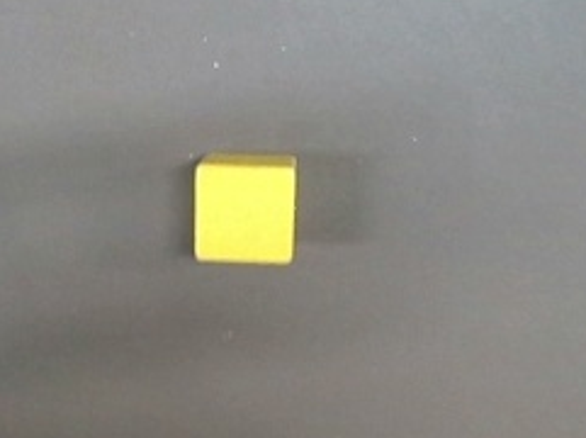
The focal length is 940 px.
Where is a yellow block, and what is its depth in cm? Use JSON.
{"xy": [244, 191], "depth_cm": 47.7}
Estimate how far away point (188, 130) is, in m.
0.513
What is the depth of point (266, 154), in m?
0.515
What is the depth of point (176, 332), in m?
0.541
